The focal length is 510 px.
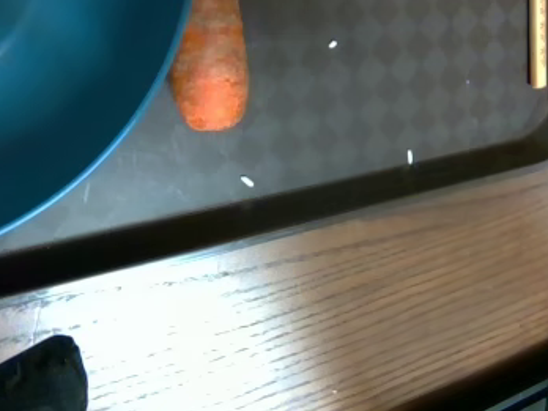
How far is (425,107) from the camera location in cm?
24.0

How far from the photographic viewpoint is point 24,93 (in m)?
0.180

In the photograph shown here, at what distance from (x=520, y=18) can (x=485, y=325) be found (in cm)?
17.6

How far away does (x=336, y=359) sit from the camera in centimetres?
26.9

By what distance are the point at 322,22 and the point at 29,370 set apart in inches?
6.85

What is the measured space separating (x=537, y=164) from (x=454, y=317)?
0.098 m

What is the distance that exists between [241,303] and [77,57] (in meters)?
0.126

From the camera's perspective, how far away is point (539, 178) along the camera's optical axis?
11.14 inches

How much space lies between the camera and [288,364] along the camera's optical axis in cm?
26.0

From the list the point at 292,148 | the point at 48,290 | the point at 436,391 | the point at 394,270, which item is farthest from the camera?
the point at 436,391

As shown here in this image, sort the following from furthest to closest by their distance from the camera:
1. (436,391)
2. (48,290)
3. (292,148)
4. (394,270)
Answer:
1. (436,391)
2. (394,270)
3. (292,148)
4. (48,290)

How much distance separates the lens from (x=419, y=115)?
24.1 cm

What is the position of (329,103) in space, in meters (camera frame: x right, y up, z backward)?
(0.025, 0.045, -0.224)

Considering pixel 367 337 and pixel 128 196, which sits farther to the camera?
pixel 367 337

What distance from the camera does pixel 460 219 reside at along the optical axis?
0.892 feet

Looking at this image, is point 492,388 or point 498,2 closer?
point 498,2

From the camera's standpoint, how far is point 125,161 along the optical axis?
0.668 ft

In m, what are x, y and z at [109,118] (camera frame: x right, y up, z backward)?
(-0.049, 0.026, -0.157)

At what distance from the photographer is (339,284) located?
0.257m

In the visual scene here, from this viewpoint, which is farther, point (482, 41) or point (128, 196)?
point (482, 41)

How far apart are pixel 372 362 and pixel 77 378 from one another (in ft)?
0.670

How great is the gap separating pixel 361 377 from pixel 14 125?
0.676 feet

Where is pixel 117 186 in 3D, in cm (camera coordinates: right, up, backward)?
(-6.0, 0.8, -20.5)
